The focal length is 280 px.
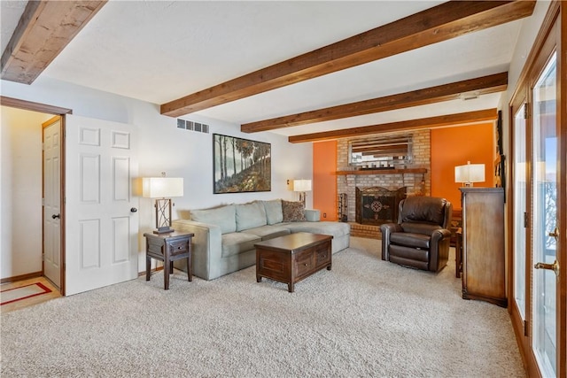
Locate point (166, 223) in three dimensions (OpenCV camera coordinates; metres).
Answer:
(-1.71, 0.51, 4.11)

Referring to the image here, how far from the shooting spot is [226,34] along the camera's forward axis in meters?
2.17

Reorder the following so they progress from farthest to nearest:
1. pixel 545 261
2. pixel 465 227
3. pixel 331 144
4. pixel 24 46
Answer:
pixel 331 144 → pixel 465 227 → pixel 24 46 → pixel 545 261

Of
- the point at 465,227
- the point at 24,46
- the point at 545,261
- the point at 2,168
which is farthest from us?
the point at 2,168

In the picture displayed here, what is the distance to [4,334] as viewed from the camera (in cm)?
230

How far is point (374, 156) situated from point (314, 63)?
4.47 meters

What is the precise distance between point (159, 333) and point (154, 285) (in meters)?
1.24

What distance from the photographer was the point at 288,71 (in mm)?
2641

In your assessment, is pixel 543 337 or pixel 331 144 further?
pixel 331 144

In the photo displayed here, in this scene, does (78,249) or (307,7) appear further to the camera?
(78,249)

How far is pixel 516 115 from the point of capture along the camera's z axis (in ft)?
7.79

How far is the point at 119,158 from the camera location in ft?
11.5

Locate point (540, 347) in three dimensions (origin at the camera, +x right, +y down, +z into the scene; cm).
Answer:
(151, 93, 163)

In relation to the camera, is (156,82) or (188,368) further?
(156,82)

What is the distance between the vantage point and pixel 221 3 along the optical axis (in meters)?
1.81

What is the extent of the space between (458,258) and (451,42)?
2.68 metres

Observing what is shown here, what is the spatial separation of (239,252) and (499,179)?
328 centimetres

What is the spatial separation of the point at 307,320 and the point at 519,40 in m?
2.93

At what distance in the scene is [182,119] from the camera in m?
4.41

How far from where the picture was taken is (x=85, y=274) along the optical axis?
10.6 feet

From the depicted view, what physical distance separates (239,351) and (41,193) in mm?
3621

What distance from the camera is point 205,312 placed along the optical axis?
105 inches

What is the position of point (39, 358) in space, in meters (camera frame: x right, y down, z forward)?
(-1.73, 1.21, 1.98)
